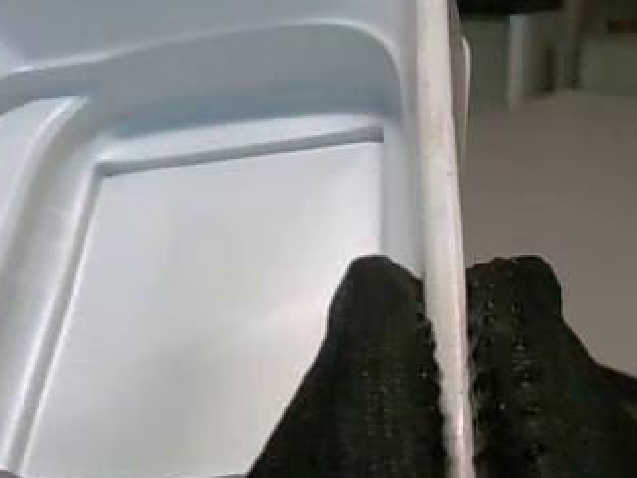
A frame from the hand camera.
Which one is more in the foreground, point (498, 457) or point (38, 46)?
point (498, 457)

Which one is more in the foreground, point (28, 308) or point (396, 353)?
point (396, 353)

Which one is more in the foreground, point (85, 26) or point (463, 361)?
point (463, 361)

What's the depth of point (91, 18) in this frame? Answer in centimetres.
around 14.3 cm

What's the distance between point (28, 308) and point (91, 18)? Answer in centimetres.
around 5.1 cm

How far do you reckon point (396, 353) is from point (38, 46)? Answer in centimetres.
around 10.6 cm

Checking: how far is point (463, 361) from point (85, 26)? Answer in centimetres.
around 10.0 cm

